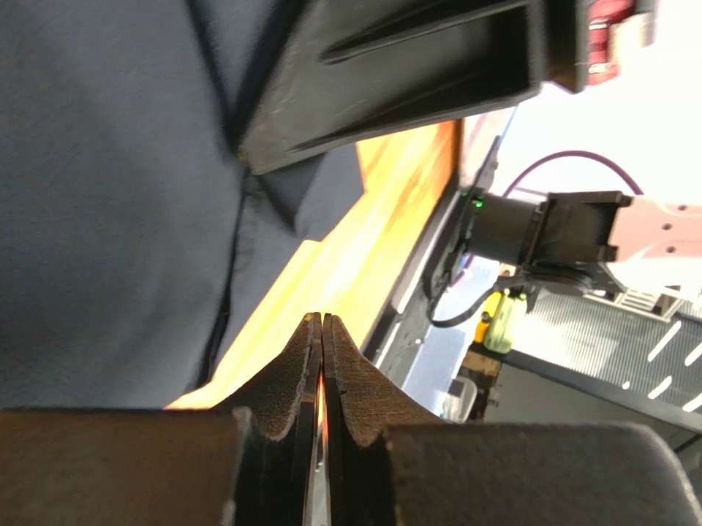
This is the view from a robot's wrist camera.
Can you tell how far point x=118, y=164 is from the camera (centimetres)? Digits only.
10.6
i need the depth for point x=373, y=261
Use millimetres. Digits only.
293
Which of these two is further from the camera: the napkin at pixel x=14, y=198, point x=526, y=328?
point x=526, y=328
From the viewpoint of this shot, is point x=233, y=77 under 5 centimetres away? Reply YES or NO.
NO
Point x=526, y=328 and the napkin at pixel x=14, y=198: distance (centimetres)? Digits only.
475.2
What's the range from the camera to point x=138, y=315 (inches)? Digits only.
5.0
